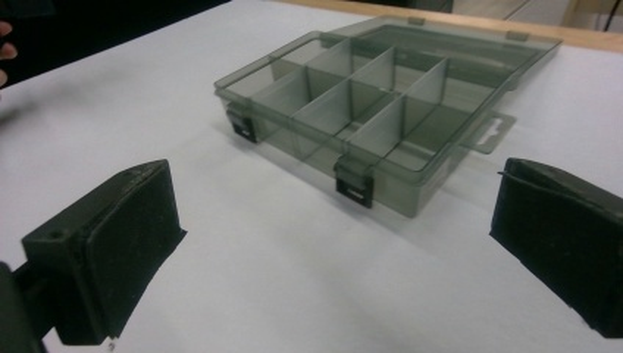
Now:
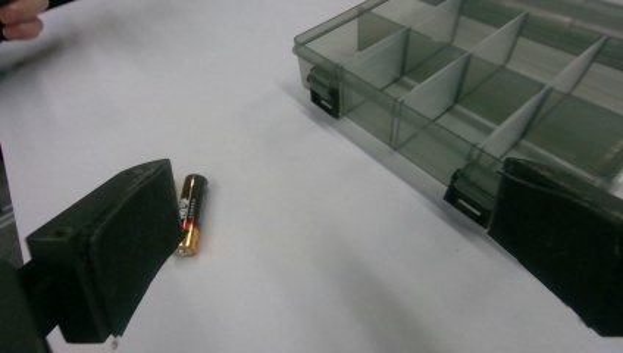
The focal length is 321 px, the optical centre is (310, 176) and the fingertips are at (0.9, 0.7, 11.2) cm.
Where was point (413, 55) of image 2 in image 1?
[316, 88]
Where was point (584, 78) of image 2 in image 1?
[446, 91]
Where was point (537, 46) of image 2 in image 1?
[412, 71]
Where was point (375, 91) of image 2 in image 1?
[274, 114]
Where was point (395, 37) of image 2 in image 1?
[295, 74]
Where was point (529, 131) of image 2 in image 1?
[408, 133]
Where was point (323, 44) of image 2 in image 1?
[243, 87]
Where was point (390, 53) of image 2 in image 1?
[294, 88]
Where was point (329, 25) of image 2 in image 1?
[245, 71]
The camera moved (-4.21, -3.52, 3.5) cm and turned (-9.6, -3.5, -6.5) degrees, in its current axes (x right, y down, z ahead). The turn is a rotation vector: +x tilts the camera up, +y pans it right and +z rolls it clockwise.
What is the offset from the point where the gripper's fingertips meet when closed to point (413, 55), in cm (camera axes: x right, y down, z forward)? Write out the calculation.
Match in image 1: (316, 88)
Lens distortion: small
Without the rotation = (316, 88) rotated by (9.6, 3.5, 6.5) degrees = (350, 29)
Parallax in x = 350 - 413 = -63 px
Pixels from centre = 350 - 310 = 40 px
Depth = (focal length · move right - pixels from centre · move ahead) / parallax = (321 · (-4.21) - 40 · 3.5) / (-63) = (-1351.41 - 140) / (-63) = -1491.41 / (-63) = 23.7 cm
Right of the camera = (x - centre x) · depth / focal length = (413 - 310) · 23.7 / 321 = 7.6 cm
Down from the camera = (y - centre y) · depth / focal length = (55 - 176) · 23.7 / 321 = -8.9 cm
Offset = (right, down, depth) - fingertips = (7.6, -8.9, 23.7) - (0.9, 0.7, 11.2) = (6.7, -9.6, 12.5) cm
Between the fingers? no
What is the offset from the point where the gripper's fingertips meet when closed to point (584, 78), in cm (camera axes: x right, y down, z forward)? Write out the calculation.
Match in image 1: (446, 91)
Lens distortion: small
Without the rotation = (446, 91) rotated by (9.6, 3.5, 6.5) degrees = (491, 46)
Parallax in x = 491 - 584 = -93 px
Pixels from centre = 491 - 310 = 181 px
Depth = (focal length · move right - pixels from centre · move ahead) / parallax = (321 · (-4.21) - 181 · 3.5) / (-93) = (-1351.41 - 633.5) / (-93) = -1984.91 / (-93) = 21.3 cm
Right of the camera = (x - centre x) · depth / focal length = (584 - 310) · 21.3 / 321 = 18.2 cm
Down from the camera = (y - centre y) · depth / focal length = (78 - 176) · 21.3 / 321 = -6.5 cm
Offset = (right, down, depth) - fingertips = (18.2, -6.5, 21.3) - (0.9, 0.7, 11.2) = (17.3, -7.2, 10.1) cm
Between the fingers? no
